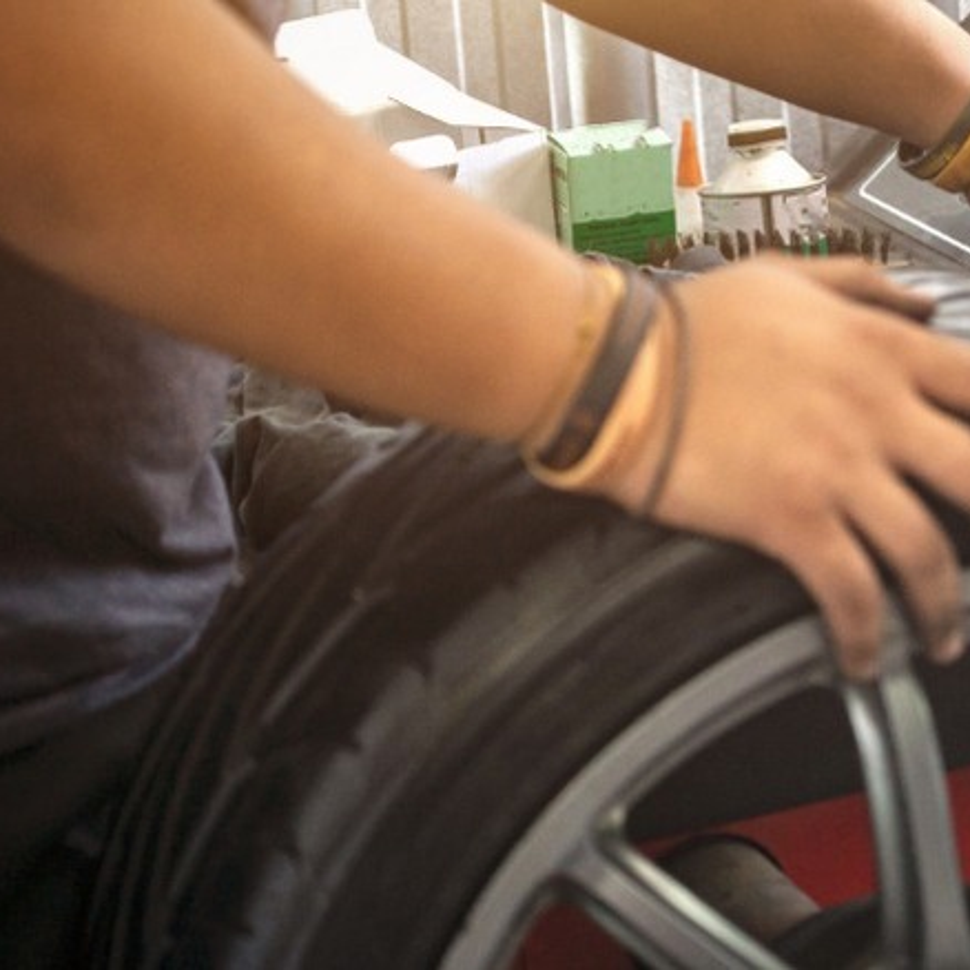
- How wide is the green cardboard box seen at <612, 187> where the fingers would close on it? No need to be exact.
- 7 centimeters.
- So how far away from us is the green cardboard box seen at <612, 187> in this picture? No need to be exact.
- 182 centimeters.
